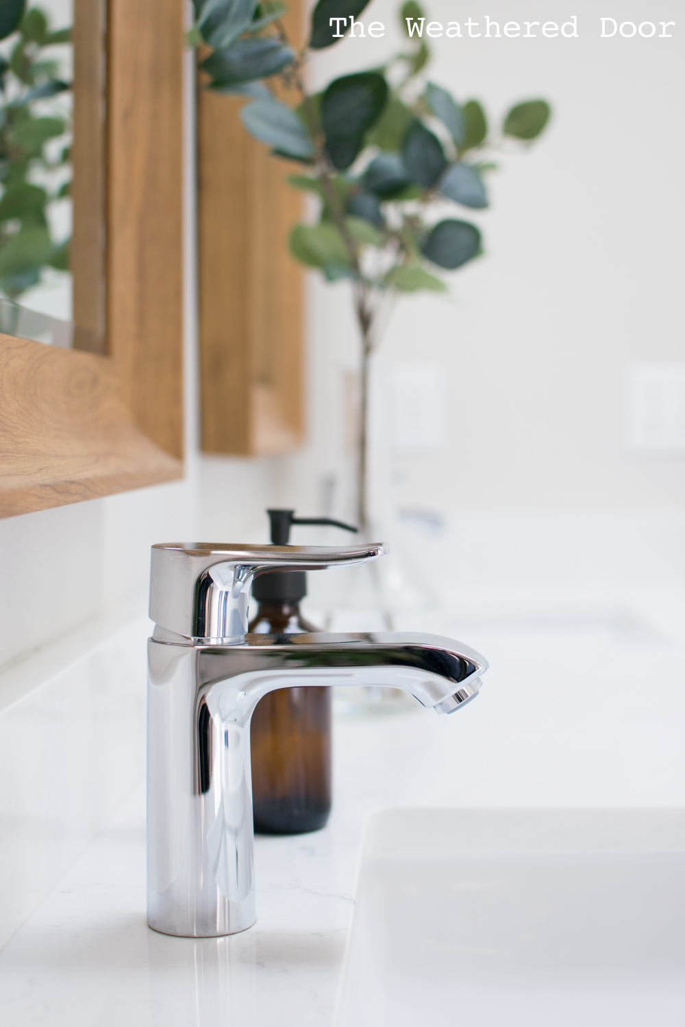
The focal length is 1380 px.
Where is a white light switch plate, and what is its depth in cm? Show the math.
Pixel: (417, 408)
Opposite edges: (417, 361), (417, 452)
Apparent span = 452 - 361 = 91 px
Real span ~ 12.0 cm
Depth = focal length * real span / apparent span = 1380 * 12.0 / 91 = 182.0 cm
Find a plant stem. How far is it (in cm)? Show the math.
Pixel: (358, 300)
Opposite edges: (297, 75), (368, 525)
Apparent span = sqrt((368 - 297)**2 + (525 - 75)**2) = 456 px
Real span ~ 35.3 cm
Depth = focal length * real span / apparent span = 1380 * 35.3 / 456 = 106.8 cm
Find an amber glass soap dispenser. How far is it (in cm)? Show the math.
Pixel: (290, 710)
Opposite edges: (281, 509), (293, 833)
Apparent span = sqrt((293 - 281)**2 + (833 - 509)**2) = 324 px
Real span ~ 18.2 cm
Depth = focal length * real span / apparent span = 1380 * 18.2 / 324 = 77.5 cm
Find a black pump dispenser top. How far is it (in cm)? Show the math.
Pixel: (287, 578)
Opposite edges: (270, 602), (304, 517)
Apparent span = sqrt((304 - 270)**2 + (602 - 517)**2) = 92 px
Real span ~ 5.0 cm
Depth = focal length * real span / apparent span = 1380 * 5.0 / 92 = 75.0 cm
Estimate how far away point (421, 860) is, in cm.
80.1
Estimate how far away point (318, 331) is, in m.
1.869
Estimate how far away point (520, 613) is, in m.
1.470
